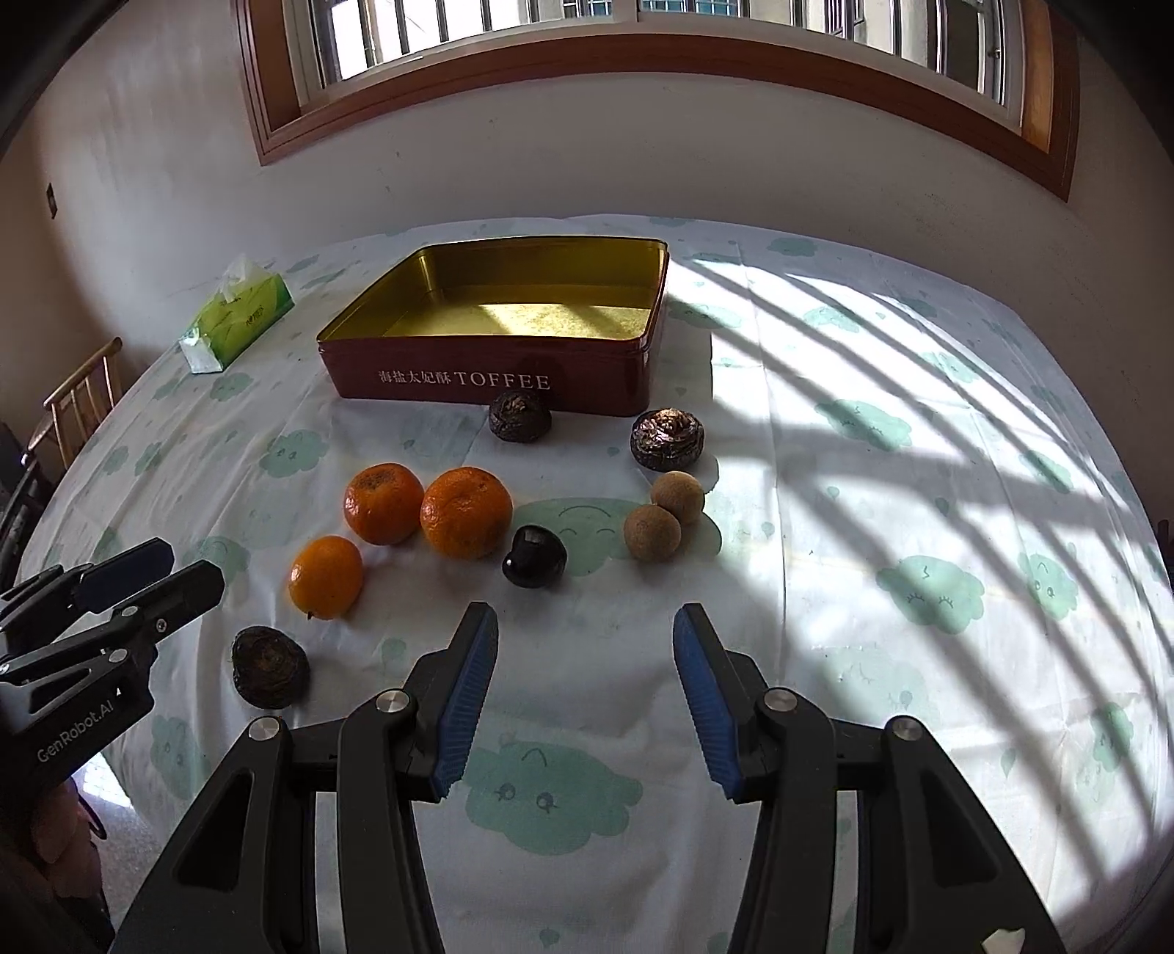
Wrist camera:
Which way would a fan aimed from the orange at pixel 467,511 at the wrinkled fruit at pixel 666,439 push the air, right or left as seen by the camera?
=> Right
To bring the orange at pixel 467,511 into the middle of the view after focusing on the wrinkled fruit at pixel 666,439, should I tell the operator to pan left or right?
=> Left
